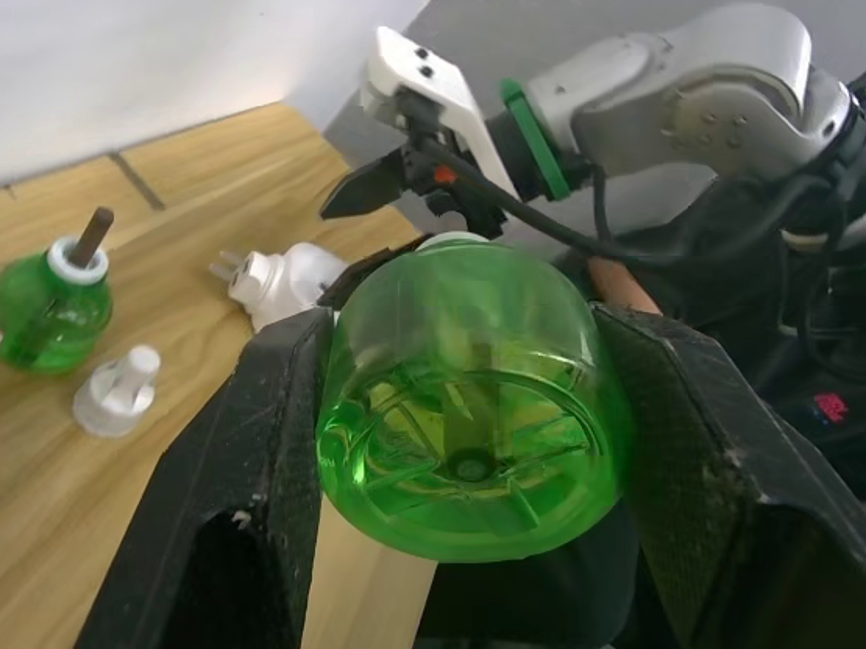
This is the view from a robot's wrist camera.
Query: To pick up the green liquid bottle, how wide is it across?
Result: 4.1 cm, roughly.
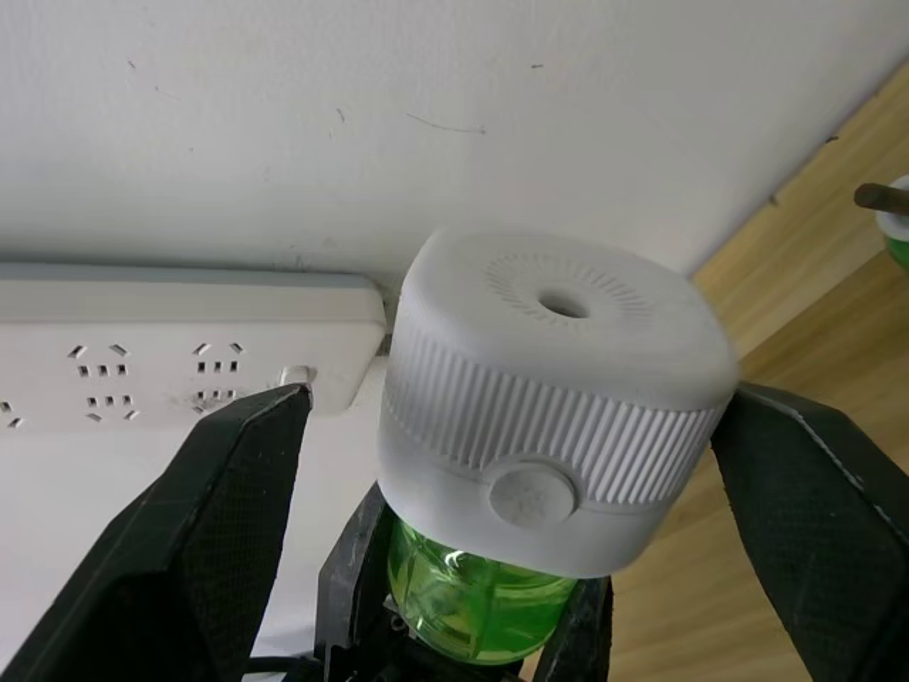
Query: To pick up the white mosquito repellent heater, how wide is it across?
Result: 5.2 cm, roughly.
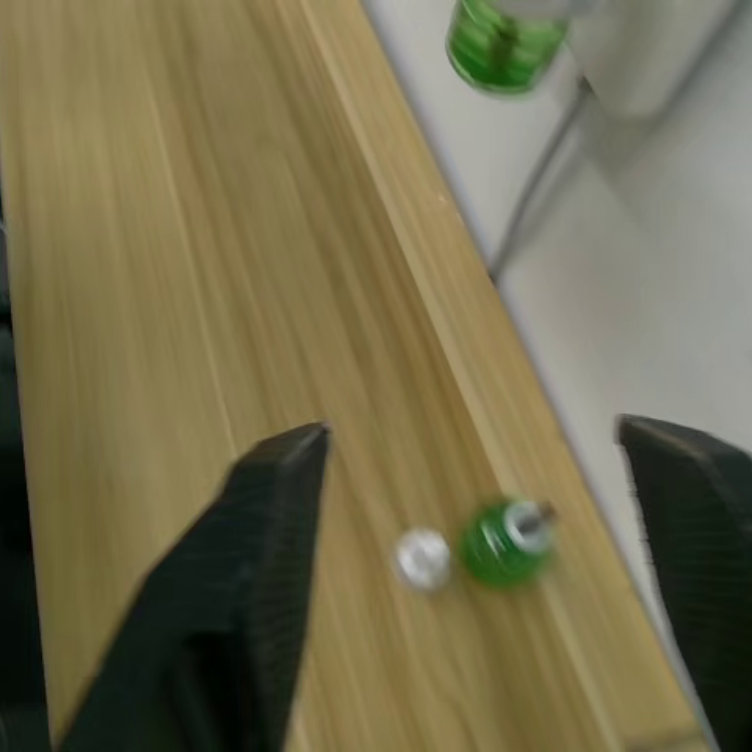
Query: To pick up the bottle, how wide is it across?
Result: 4.8 cm, roughly.
